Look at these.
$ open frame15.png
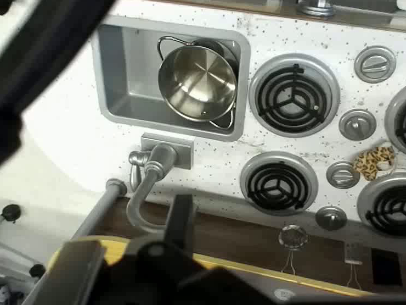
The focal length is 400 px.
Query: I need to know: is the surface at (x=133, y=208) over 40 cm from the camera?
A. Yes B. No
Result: A
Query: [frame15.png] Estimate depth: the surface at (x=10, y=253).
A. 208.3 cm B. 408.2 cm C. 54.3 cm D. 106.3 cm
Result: A
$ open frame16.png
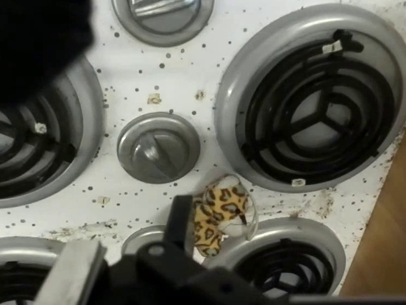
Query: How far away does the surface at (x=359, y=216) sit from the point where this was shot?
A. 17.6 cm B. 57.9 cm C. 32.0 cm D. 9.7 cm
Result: C
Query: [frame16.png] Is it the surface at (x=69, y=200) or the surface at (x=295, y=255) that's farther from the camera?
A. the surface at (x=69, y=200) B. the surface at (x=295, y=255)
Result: B
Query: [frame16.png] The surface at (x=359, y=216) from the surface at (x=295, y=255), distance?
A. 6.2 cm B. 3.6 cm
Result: A
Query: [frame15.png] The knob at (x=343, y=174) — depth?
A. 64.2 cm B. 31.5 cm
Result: A
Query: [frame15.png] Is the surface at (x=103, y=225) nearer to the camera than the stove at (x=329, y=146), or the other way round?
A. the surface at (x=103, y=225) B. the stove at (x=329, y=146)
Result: B
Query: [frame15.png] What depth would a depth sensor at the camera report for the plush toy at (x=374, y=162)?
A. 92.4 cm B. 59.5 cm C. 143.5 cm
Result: B
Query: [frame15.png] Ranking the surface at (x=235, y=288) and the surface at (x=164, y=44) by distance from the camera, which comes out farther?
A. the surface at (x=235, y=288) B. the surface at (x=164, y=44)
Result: B
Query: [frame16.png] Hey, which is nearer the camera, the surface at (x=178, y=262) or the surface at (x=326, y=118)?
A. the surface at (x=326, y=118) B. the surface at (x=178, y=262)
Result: B
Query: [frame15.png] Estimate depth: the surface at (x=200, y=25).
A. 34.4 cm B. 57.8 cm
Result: B
